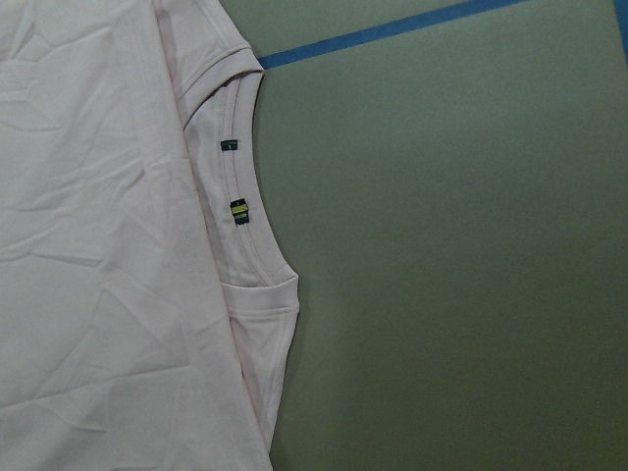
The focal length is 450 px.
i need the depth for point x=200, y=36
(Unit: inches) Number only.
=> 13.5
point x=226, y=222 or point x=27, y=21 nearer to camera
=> point x=226, y=222
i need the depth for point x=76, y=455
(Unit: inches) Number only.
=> 13.5
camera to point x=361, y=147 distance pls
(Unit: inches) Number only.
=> 12.3
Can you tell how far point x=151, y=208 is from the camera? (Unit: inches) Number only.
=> 13.5
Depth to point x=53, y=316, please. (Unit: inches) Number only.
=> 14.1
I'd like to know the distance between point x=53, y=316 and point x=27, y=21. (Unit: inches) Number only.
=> 9.9
